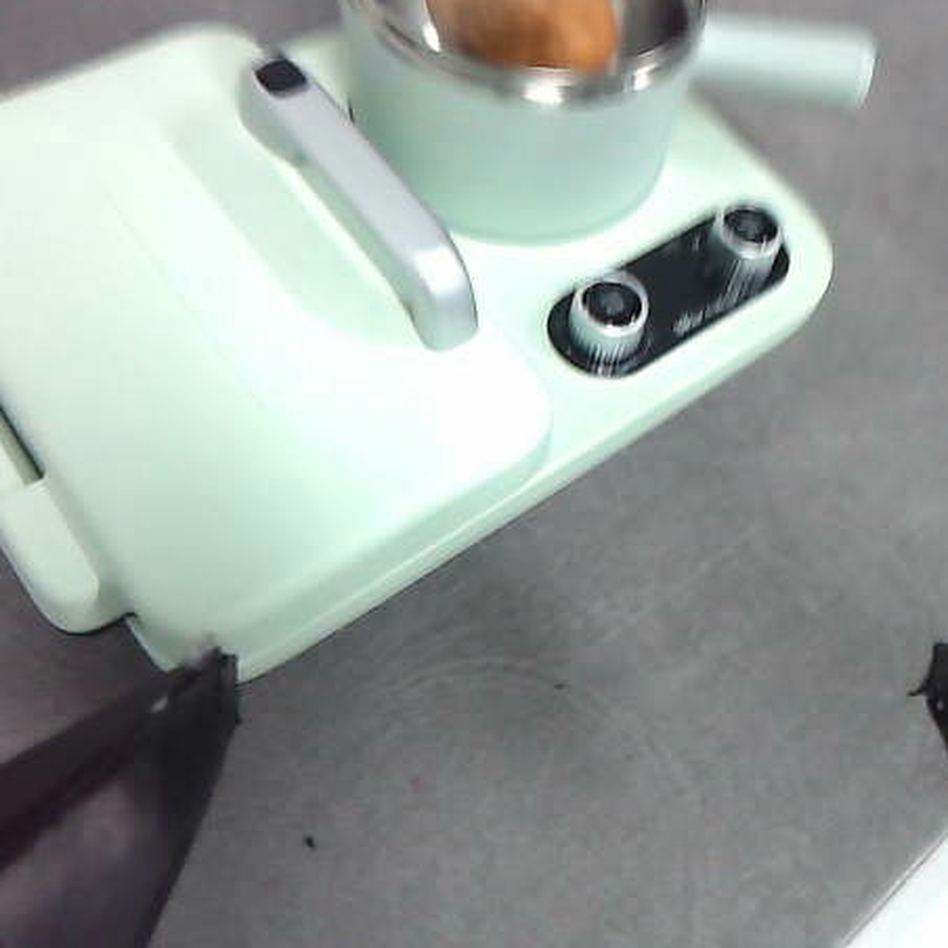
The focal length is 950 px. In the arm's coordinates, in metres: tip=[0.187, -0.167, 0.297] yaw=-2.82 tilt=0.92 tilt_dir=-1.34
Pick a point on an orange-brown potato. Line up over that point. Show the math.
Orange-brown potato: at (523, 15)
Where the gripper would land: (511, 912)
Error right in the picture ≈ -0.012 m
Error up in the picture ≈ 0.313 m
Picture right, in the arm's axes = (cos(yaw), sin(yaw)) = (cos(-2.82), sin(-2.82)) = (-0.949, -0.316)
Picture up, in the arm's axes = (-sin(yaw), cos(yaw)) = (0.316, -0.949)
Move = error right × picture right + error up × picture up = -0.012 × (-0.949, -0.316) + 0.313 × (0.316, -0.949) = (0.110, -0.293) m
New position = tip + move = (0.187, -0.167) + (0.110, -0.293) = (0.297, -0.460) m
Length of the move = √(0.110² + (-0.293)²) = 0.313 m
Lined up to begin with (within 0.02 m)? 0.313 ≥ 0.02, so no
